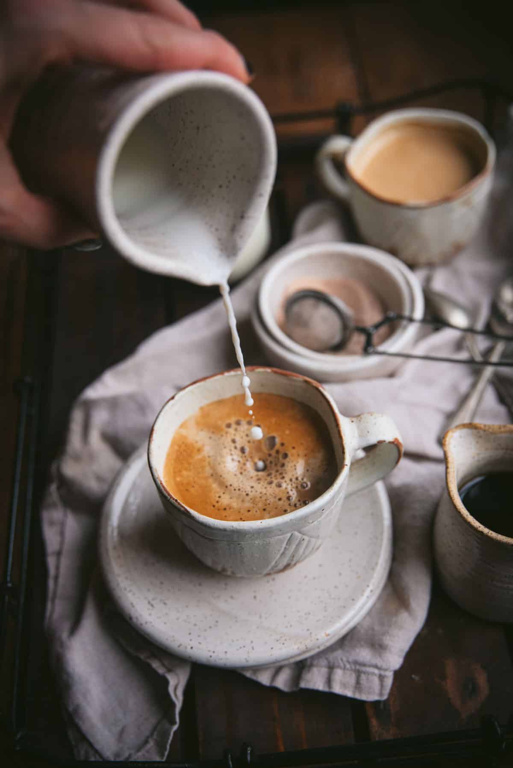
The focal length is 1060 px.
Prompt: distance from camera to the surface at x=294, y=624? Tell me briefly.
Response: About 20.2 in from the camera.

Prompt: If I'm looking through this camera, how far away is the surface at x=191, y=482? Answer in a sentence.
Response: I'd say 20.6 in.

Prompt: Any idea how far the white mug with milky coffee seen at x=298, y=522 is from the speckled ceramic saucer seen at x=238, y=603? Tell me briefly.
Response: Somewhere around 2.8 in.

